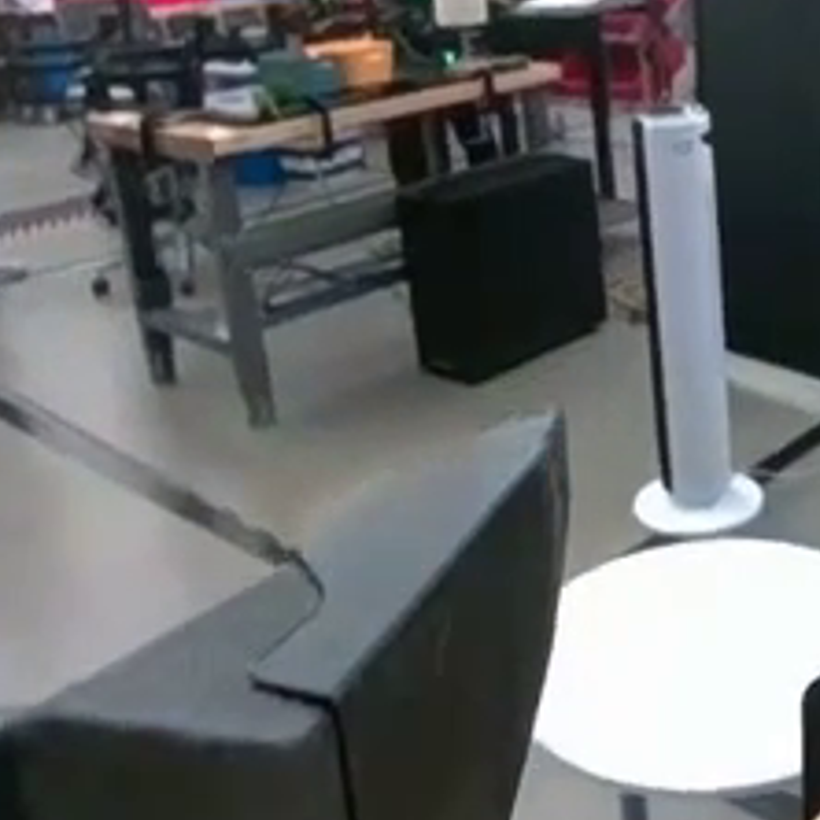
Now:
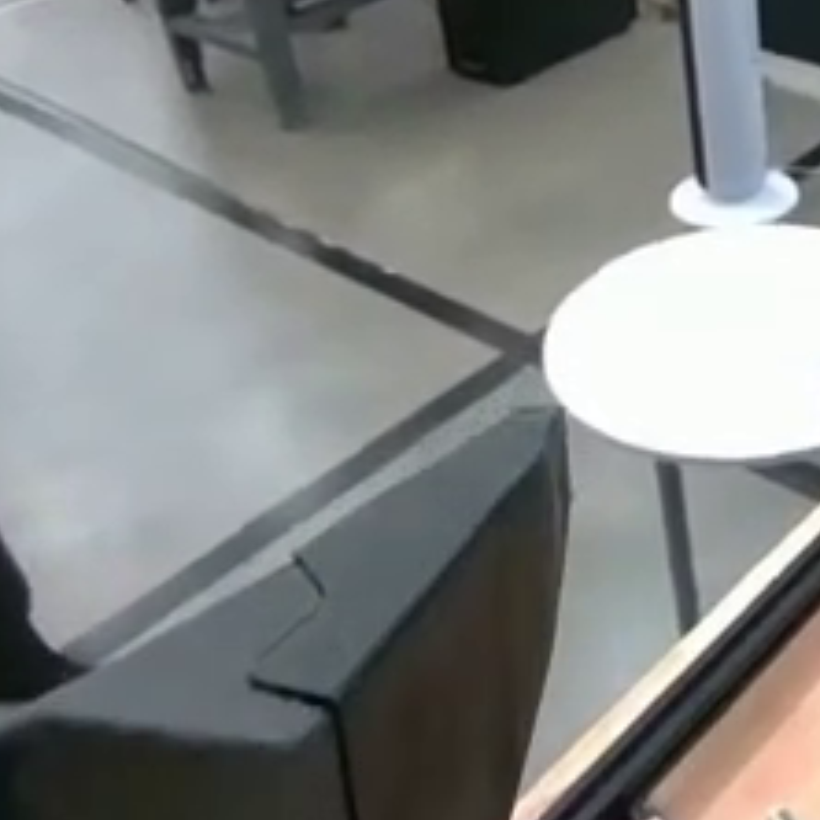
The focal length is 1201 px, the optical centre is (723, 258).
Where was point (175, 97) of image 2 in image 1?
[141, 390]
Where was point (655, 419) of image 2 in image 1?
[622, 749]
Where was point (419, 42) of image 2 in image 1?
[391, 340]
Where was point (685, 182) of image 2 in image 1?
[650, 486]
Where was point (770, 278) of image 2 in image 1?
[735, 596]
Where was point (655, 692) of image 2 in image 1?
out of view
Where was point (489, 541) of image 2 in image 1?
on the gripper
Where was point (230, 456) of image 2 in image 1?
hidden
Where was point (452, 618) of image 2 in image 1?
on the gripper
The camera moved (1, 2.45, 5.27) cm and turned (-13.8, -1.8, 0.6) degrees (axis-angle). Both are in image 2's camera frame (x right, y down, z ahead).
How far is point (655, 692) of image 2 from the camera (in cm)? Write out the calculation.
In image 1: out of view, so can't triangulate
Depth: about 55.6 cm
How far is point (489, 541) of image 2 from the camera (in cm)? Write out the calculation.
In image 1: it moves with the camera, so can't triangulate
Depth: about 8.0 cm
